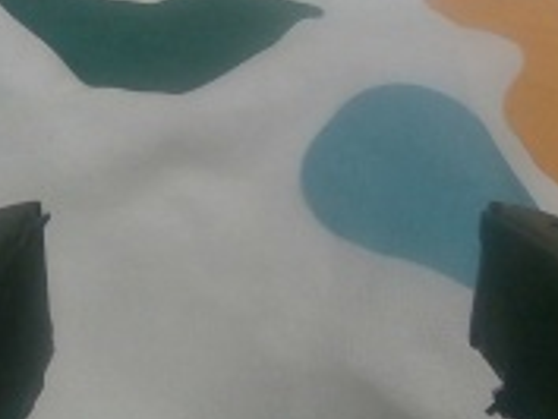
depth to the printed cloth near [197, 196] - 6.4 inches
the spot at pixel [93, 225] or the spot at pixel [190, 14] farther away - The spot at pixel [190, 14]
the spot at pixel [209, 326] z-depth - 5.7 inches
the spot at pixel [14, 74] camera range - 6.9 inches
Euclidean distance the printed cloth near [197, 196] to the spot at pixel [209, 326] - 1.3 inches
